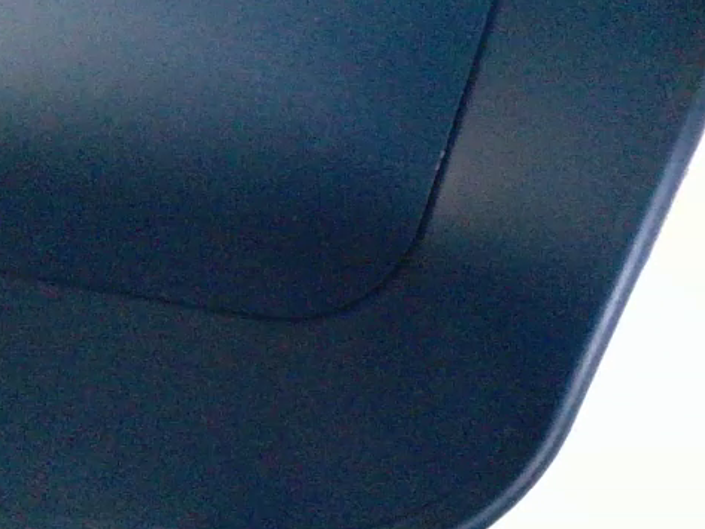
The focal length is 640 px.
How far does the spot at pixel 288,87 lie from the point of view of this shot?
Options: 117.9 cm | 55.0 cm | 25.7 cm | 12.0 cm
12.0 cm
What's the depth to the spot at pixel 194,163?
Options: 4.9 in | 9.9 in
4.9 in
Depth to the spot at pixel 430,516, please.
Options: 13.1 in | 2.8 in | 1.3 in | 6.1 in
2.8 in
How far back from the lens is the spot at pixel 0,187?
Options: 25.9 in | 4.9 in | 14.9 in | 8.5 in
4.9 in
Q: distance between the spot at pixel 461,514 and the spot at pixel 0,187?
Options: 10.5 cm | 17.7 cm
10.5 cm
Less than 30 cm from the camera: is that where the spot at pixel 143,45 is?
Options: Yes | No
Yes
